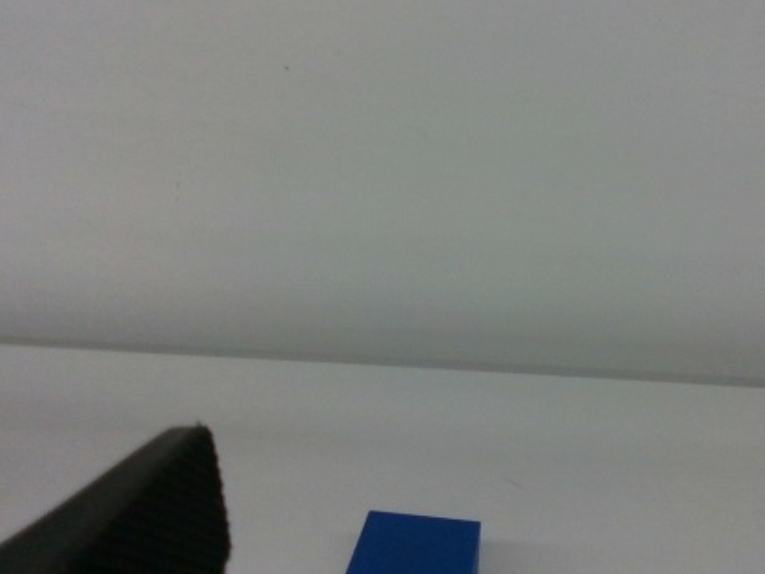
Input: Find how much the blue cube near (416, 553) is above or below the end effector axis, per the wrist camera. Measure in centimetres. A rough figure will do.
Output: Nudge it 17 cm down.
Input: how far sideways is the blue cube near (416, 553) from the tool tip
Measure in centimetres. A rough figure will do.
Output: Roughly 4 cm to the left.
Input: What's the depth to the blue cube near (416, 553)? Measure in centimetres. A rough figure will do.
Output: Roughly 37 cm.
